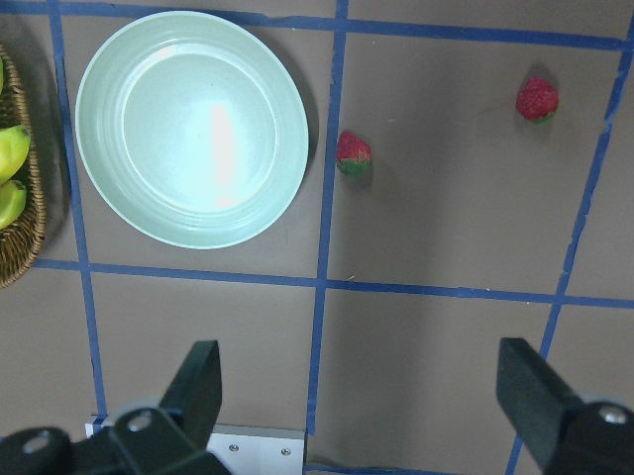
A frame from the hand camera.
Is the plate at (x=192, y=129) closer to the image's left edge than to its right edge? Yes.
Would shifting the gripper to the right, as the camera sees it, shrink its sideways misalignment with the strawberry at (x=538, y=98)? Yes.
If the plate at (x=192, y=129) were slid sideways to the farther side edge of the photo, which edge would it reach, right or left? Right.
